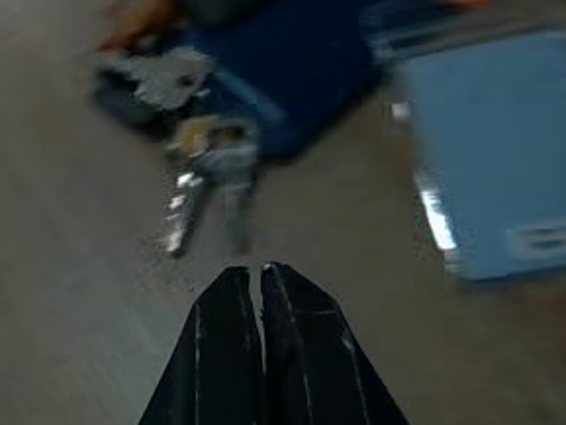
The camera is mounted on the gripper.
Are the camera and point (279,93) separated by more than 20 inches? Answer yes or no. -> No.
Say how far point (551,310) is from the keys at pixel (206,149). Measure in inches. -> 4.6
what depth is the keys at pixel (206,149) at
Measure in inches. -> 10.4
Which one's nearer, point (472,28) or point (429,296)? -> point (429,296)
